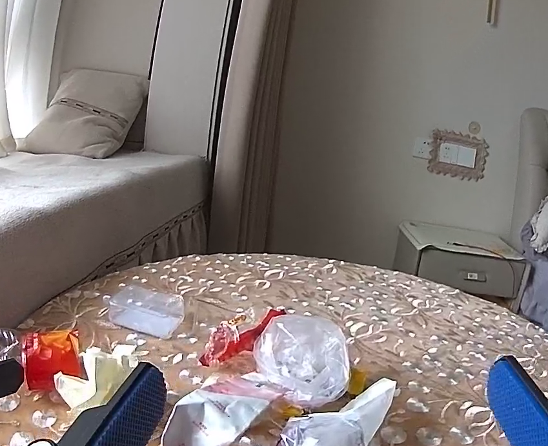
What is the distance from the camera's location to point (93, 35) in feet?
4.187

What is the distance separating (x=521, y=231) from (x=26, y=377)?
1.662m

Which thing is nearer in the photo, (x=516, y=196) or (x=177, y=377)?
(x=177, y=377)

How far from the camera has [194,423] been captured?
0.806 feet

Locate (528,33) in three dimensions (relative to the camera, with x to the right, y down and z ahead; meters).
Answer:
(1.123, -0.913, 1.401)

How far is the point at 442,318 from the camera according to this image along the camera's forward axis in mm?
542

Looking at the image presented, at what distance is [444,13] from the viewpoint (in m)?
1.448

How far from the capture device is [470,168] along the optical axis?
1582 millimetres

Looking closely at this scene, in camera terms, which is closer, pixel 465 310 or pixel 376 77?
pixel 465 310

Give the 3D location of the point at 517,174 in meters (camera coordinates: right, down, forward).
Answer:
(1.061, -0.237, 1.505)

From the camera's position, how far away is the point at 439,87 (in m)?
1.527

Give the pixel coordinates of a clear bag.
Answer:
(306,359)

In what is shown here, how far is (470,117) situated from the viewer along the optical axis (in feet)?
5.037

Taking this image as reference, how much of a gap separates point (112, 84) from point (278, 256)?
0.931 metres

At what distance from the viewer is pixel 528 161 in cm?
143.6

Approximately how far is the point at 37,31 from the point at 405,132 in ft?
5.042

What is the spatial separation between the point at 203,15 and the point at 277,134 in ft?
1.790

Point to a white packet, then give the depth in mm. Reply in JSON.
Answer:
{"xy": [212, 423], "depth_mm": 246}

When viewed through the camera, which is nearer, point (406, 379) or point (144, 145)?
point (406, 379)
